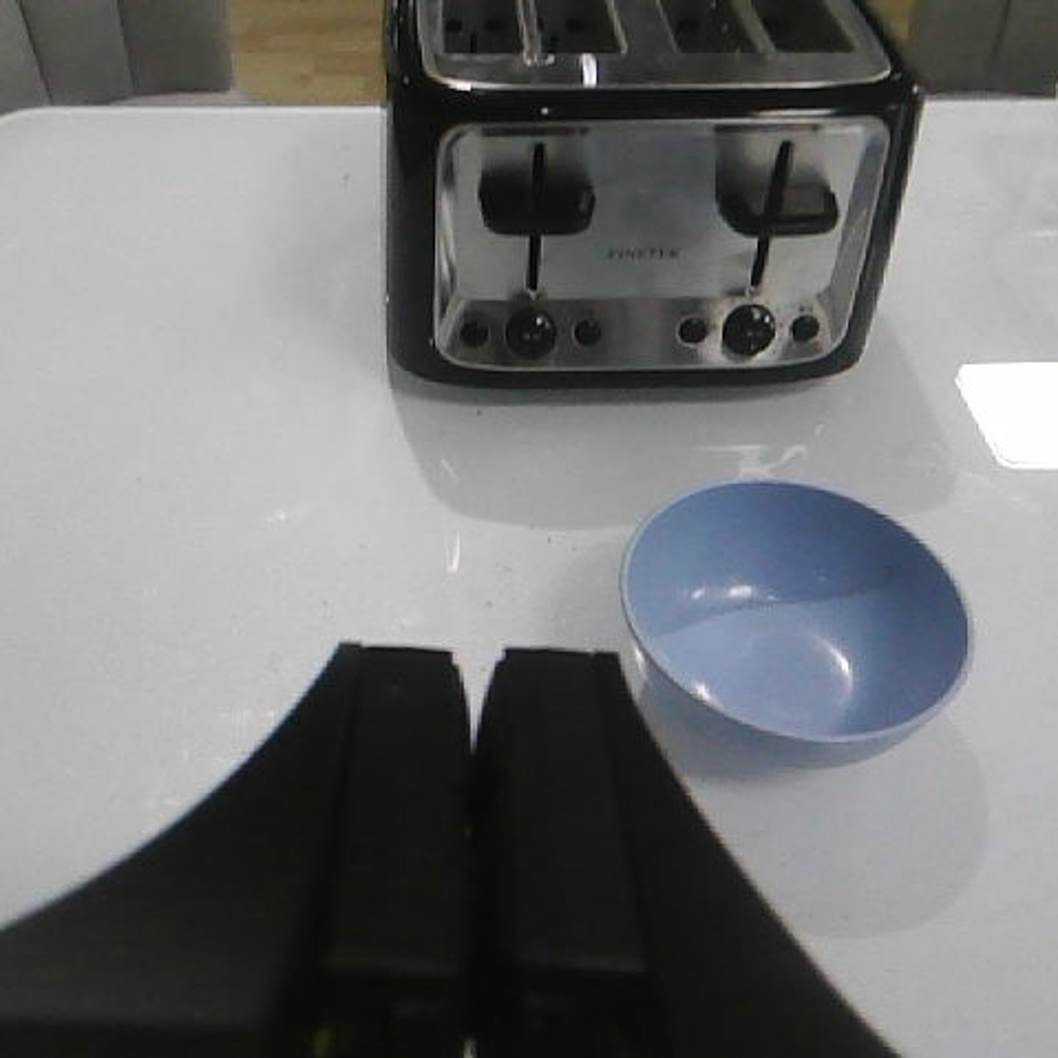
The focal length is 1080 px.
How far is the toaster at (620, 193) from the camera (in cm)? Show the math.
Actual size ≈ 25.0 cm
Edges: (385, 193), (902, 193)
Size in pixels = 902 - 385 = 517 px
Distance from the camera = focal length · actual size / size in pixels = 1080 · 25.0 / 517 = 52.2 cm
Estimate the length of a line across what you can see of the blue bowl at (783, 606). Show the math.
Actual size ≈ 13.1 cm
Edges: (649, 517), (937, 706)
Size in pixels = √((937 - 649)² + (706 - 517)²) = 344 px
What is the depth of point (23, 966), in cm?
6.3
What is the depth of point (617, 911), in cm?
7.6
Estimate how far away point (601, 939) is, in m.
0.073
